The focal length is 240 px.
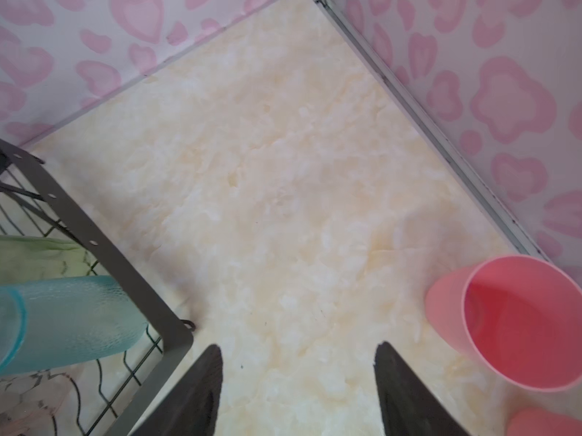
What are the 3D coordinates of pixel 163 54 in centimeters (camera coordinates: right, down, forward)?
(-22.4, -26.9, 43.6)

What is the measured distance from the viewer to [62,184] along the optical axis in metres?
0.384

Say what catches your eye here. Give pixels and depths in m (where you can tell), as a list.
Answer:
- opaque pink plastic tumbler [515,324]: 0.209 m
- black wire dish rack [119,264]

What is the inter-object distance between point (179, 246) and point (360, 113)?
29.7 cm

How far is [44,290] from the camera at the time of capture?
0.641 ft

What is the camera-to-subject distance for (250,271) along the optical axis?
302 millimetres

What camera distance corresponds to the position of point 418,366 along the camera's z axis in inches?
9.75

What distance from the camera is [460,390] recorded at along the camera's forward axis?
237 mm

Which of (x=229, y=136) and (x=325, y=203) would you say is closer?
(x=325, y=203)

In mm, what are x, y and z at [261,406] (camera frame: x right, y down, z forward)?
(-31, 188, 261)

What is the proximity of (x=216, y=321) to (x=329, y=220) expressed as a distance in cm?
17.6

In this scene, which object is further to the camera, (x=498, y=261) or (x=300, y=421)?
(x=300, y=421)

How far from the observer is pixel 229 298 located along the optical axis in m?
0.297

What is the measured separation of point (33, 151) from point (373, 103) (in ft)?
1.798

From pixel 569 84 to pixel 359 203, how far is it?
205 millimetres

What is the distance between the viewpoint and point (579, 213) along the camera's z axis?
0.808 ft

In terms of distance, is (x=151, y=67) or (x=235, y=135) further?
(x=151, y=67)

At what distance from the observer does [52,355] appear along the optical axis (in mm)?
192
